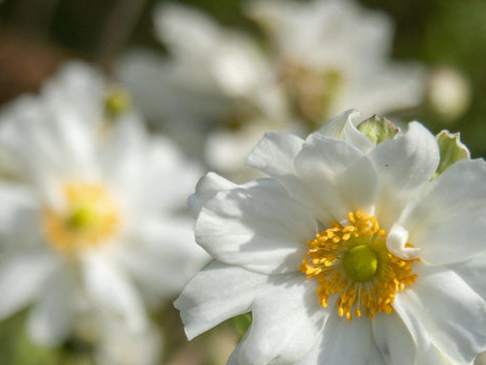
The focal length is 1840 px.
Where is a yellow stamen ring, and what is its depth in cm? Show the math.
Position in the image: (356, 268)
Endpoints: (314, 237), (396, 296)
Apparent span = sqrt((396 - 314)^2 + (296 - 237)^2) = 101 px
Real span ≈ 2.0 cm
Depth = focal length * real span / apparent span = 1840 * 2.0 / 101 = 36.4 cm
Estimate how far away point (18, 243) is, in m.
0.550
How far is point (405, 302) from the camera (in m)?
0.360
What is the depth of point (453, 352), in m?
0.351
